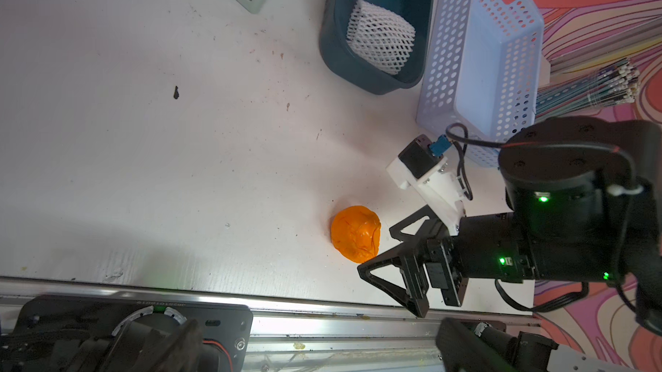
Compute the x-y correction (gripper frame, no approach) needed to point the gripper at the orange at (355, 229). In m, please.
0.049 metres right; 0.096 metres down
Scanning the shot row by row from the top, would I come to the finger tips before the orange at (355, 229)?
no
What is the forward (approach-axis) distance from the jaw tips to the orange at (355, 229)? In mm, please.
~206 millimetres
